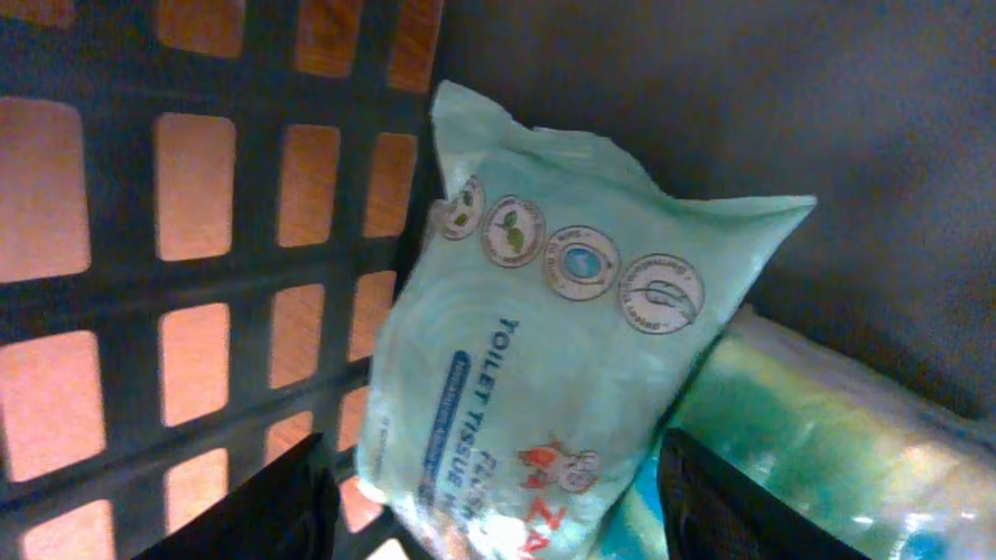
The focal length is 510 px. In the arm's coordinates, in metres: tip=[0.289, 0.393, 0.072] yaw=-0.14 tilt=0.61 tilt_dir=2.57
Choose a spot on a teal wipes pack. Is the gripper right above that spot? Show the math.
Teal wipes pack: at (582, 274)
Going straight down, the gripper lands at: (516, 440)
Offset right in the image ~ 0.010 m
Offset up in the image ~ 0.034 m
Image right, in the arm's axes = (cos(yaw), sin(yaw)) = (cos(-0.14), sin(-0.14)) = (0.990, -0.140)
Image up, in the arm's axes = (-sin(yaw), cos(yaw)) = (0.140, 0.990)
Move = offset right * image right + offset up * image up = 0.010 * (0.990, -0.140) + 0.034 * (0.140, 0.990) = (0.015, 0.032) m
Goal = tip + move = (0.289, 0.393) + (0.015, 0.032) = (0.304, 0.425) m
Distance to move = sqrt(0.015**2 + 0.032**2) = 0.035 m
Lined up (within 0.02 m)? 0.035 >= 0.02, so no
